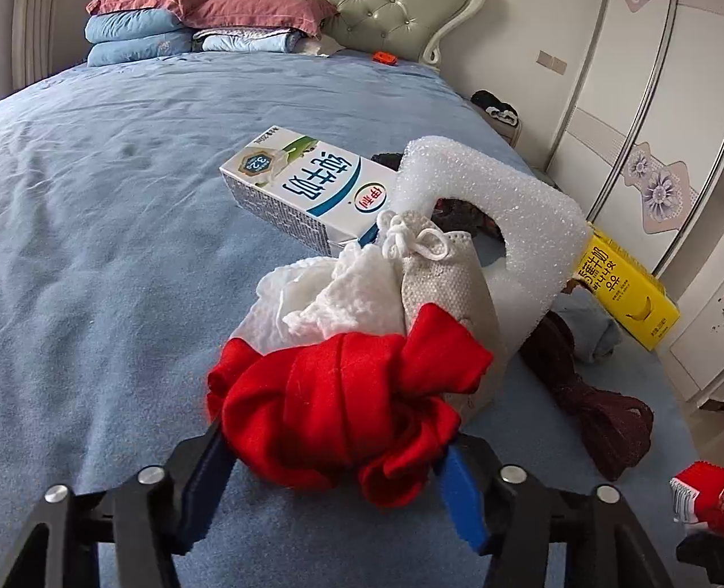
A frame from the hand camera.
> How far does the red sock located at (x=348, y=394) lie from the point of view of this shot?
9 cm
> Give me the depth of the point at (x=105, y=224).
19 cm
> Can you tell how far the point at (x=128, y=391) is from the camera?
12 cm
> Find the depth of the point at (x=532, y=199).
12 cm
> The point at (x=430, y=570) and the point at (x=472, y=234): which of them is farther from the lens?
The point at (x=472, y=234)
> Tell me the distance from the camera to the point at (x=480, y=311).
13 cm
> Can you tell how far the point at (x=547, y=274) is from the camera?
13 cm
